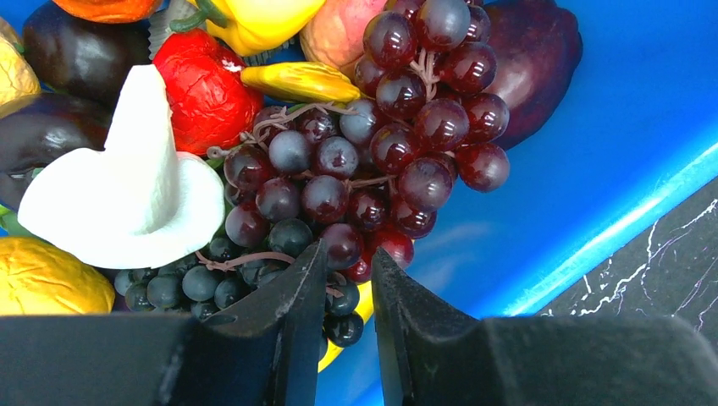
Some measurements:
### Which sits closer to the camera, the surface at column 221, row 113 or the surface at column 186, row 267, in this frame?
The surface at column 221, row 113.

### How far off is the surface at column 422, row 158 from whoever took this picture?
About 140mm.

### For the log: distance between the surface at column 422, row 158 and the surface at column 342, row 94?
About 44mm.

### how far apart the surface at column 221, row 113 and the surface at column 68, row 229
About 81mm.

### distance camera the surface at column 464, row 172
About 151mm.

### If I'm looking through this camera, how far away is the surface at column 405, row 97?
About 143mm.

